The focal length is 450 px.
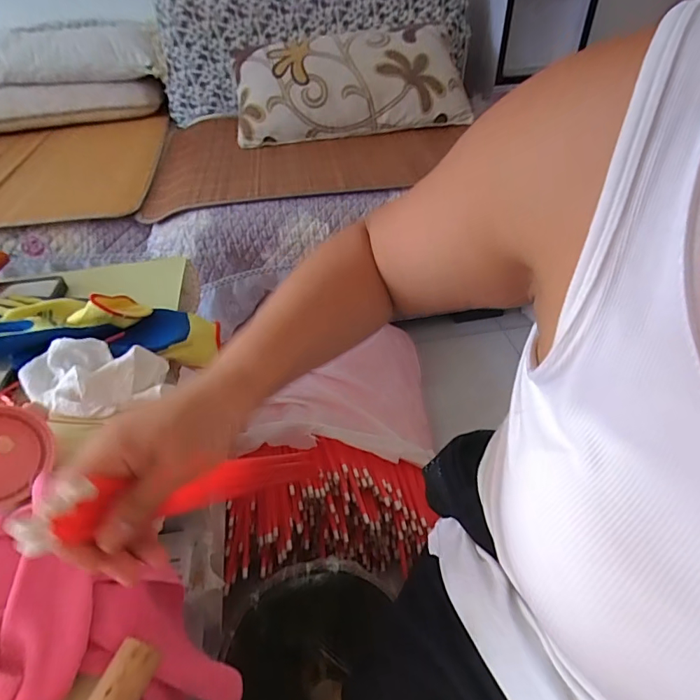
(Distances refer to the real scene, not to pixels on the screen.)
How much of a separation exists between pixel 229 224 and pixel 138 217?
208 millimetres

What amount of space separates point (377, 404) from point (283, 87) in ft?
3.01

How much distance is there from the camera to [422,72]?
4.207 feet

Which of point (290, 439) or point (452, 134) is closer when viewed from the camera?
point (290, 439)

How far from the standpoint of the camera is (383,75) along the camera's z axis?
124.9 centimetres

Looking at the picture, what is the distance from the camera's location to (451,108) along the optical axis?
1278 mm

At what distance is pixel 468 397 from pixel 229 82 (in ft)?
3.90

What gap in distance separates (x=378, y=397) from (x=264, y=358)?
62.0cm

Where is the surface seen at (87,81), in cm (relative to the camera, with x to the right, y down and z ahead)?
(-80.4, -82.4, 137.4)

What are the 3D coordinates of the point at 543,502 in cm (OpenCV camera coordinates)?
(10.5, 8.3, 24.4)

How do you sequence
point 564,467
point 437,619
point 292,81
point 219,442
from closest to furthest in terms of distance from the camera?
point 564,467
point 219,442
point 437,619
point 292,81

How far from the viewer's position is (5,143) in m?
1.46

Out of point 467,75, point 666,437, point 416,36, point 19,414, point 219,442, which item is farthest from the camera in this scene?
point 467,75

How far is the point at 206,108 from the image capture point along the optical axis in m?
1.41

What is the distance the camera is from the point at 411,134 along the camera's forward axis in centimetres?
127.8

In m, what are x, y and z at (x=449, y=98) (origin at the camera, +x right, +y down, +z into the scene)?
(0.280, -0.706, 1.257)

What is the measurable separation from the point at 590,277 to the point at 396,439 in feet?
2.11

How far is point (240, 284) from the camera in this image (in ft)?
3.33

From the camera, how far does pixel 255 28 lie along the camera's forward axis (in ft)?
4.44

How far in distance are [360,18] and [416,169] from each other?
576 mm

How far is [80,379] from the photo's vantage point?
43.9cm

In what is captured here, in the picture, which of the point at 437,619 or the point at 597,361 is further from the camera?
the point at 437,619
